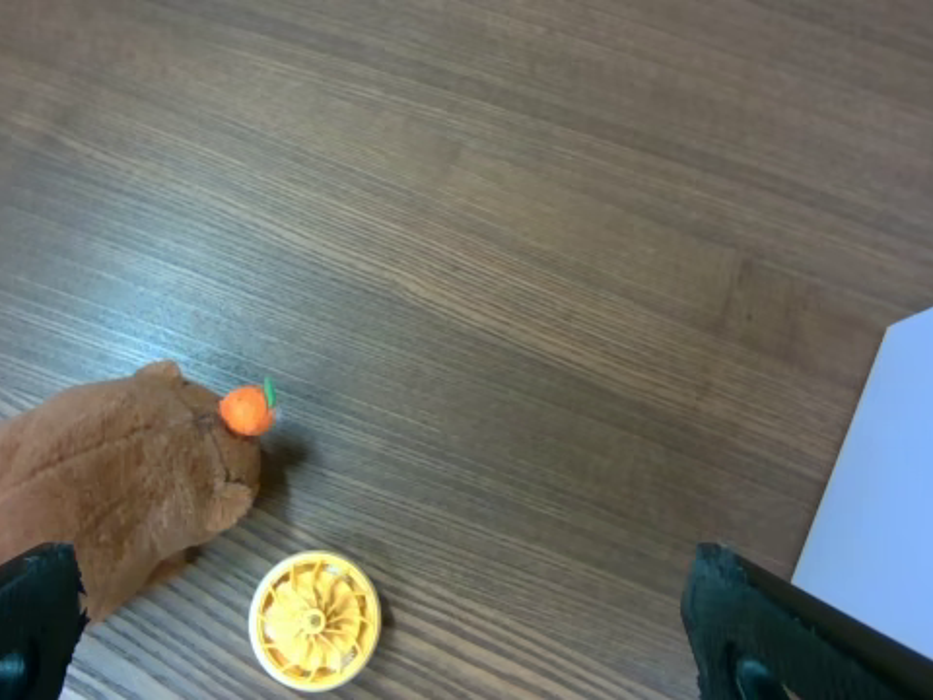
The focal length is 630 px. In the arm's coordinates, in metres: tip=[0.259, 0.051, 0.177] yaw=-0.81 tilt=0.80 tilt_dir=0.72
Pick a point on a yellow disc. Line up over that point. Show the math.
Yellow disc: at (313, 623)
Where the gripper would land: (361, 576)
Offset right in the image ≈ -0.018 m
Offset up in the image ≈ -0.017 m
Image right, in the arm's axes = (cos(yaw), sin(yaw)) = (cos(-0.81), sin(-0.81)) = (0.689, -0.724)
Image up, in the arm's axes = (-sin(yaw), cos(yaw)) = (0.724, 0.689)
Move = offset right × image right + offset up × image up = -0.018 × (0.689, -0.724) + (-0.017) × (0.724, 0.689) = (-0.025, 0.001) m
Target = tip + move = (0.259, 0.051) + (-0.025, 0.001) = (0.234, 0.052) m
Length of the move = √((-0.025)² + 0.001²) = 0.025 m
Lined up already (within 0.02 m)? 0.025 ≥ 0.02, so no
